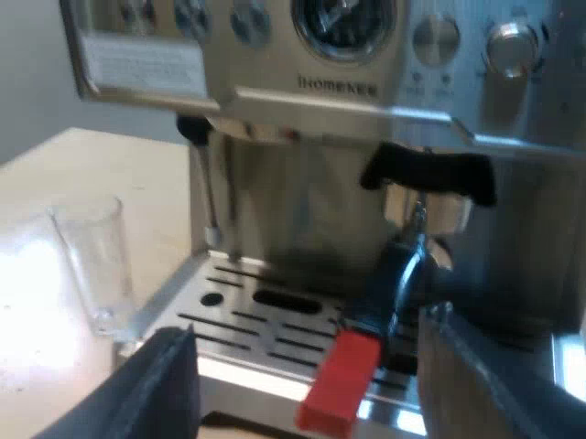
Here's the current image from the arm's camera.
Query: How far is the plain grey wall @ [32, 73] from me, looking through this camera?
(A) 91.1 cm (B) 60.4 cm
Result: (A)
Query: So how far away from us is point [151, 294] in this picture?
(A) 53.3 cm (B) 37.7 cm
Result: (A)
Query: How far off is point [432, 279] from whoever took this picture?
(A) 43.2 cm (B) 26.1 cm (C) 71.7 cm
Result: (A)
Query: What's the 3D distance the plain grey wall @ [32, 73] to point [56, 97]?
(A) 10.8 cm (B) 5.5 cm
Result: (B)
